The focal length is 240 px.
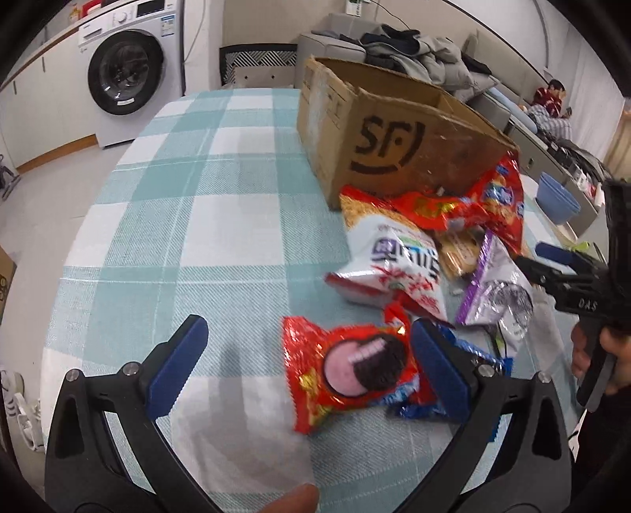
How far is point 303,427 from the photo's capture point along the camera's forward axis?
115 mm

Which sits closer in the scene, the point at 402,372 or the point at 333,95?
the point at 402,372

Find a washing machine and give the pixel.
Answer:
(130, 67)

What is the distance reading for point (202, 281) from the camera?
180 millimetres

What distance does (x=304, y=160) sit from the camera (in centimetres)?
30.0

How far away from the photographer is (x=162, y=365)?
65 mm

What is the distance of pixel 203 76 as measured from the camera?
1057mm

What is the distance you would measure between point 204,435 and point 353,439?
97mm

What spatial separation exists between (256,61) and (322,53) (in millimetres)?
990

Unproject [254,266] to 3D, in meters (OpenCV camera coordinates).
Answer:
(-0.044, 0.015, 0.195)

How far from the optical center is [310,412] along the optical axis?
0.382ft

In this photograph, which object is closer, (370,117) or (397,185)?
(370,117)

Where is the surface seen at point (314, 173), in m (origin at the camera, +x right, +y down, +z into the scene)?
(0.007, -0.087, 0.276)

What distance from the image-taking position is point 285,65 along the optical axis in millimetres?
1613

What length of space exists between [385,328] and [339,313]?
0.047m

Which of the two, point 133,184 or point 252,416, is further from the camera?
point 133,184

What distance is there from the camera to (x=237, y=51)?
4.720ft

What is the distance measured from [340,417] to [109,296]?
204 mm

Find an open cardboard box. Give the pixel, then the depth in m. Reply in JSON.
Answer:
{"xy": [394, 130], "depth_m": 0.171}
